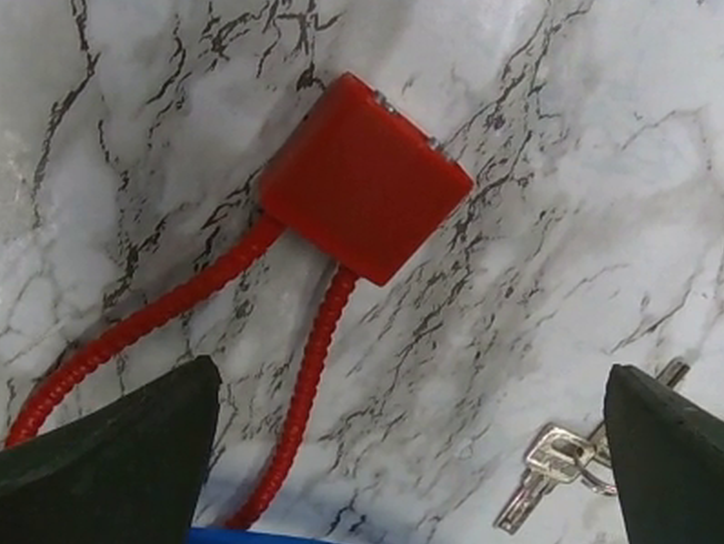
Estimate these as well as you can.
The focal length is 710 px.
[request] Of the point at (428, 197) and the point at (686, 148), which is a longer way from the camera?
[reply] As for the point at (428, 197) and the point at (686, 148), the farther away is the point at (686, 148).
[request] Using depth, how far is the point at (406, 379) from the point at (428, 197), in cm?
[reply] Going straight from the point at (406, 379) to the point at (428, 197) covers 6.0 cm.
[request] Check whether the point at (259, 224) lies at a greater depth than the point at (406, 379).
[reply] No.
[request] Distance of the point at (677, 519) from the lens, in cm?
[reply] In this image, the depth of the point at (677, 519) is roughly 9.9 cm.
